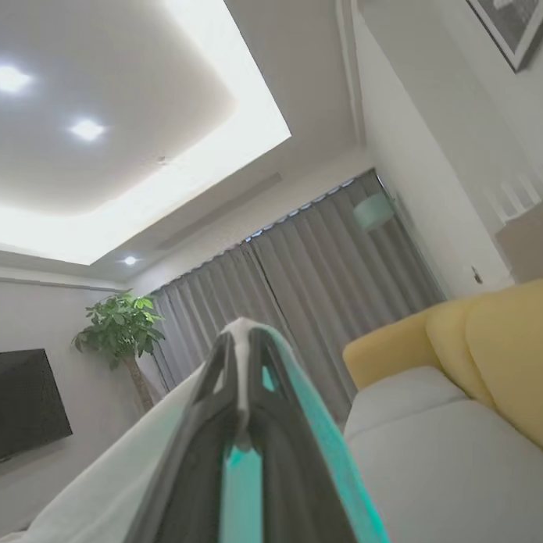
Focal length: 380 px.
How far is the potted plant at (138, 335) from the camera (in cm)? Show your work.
Real size ≈ 67.1 cm
Edge pixels: (110, 367), (157, 315)
Size in the image = √((157 − 110)² + (367 − 315)²) = 70 px
Depth = focal length × real size / size in the image = 380 × 67.1 / 70 = 364.3 cm
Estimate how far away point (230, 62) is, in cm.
235.1
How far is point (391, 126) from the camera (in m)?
2.43
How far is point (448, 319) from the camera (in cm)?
177.5
